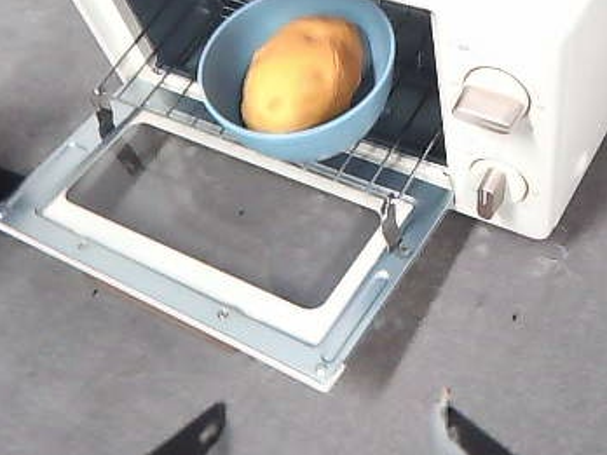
[request] Would the gripper fingertips be able to reach the potato near column 304, row 74 by moving at most 60 centimeters in a straight line?
[reply] Yes.
[request] Are the robot's fingers to the left of the blue bowl near column 225, row 56?
[reply] No.
[request] Is it true that advancing the gripper 30 centimeters would make its fingertips undershoot the blue bowl near column 225, row 56?
[reply] Yes.
